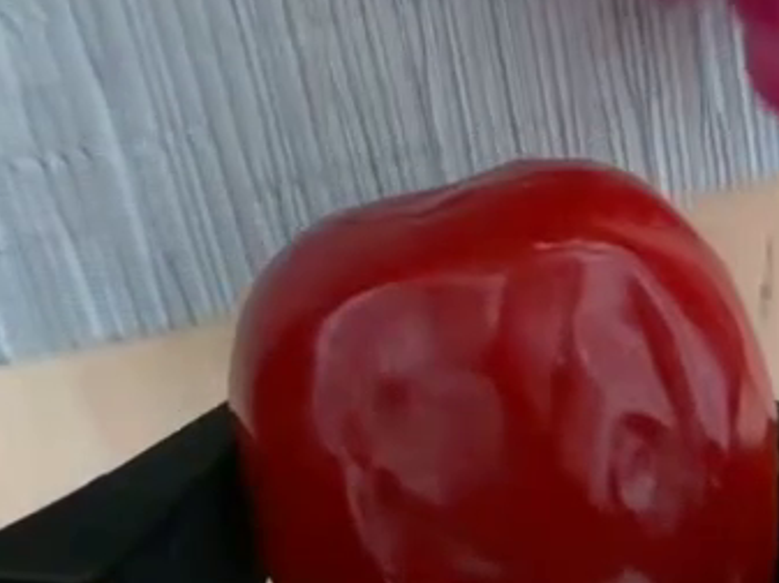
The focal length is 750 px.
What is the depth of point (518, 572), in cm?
7.5
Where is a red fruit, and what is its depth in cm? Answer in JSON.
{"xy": [498, 387], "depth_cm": 7.3}
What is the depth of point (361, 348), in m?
0.074
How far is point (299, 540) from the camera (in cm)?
7.7
